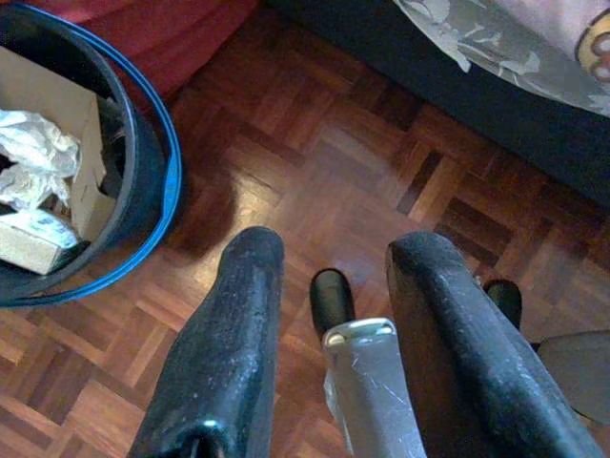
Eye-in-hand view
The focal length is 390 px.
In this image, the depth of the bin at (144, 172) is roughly 43.5 cm.
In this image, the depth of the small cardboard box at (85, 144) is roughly 49.2 cm.
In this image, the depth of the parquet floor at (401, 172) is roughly 67.9 cm.
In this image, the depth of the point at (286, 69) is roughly 69.0 cm.
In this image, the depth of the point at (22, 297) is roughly 42.2 cm.
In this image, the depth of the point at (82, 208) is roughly 49.0 cm.
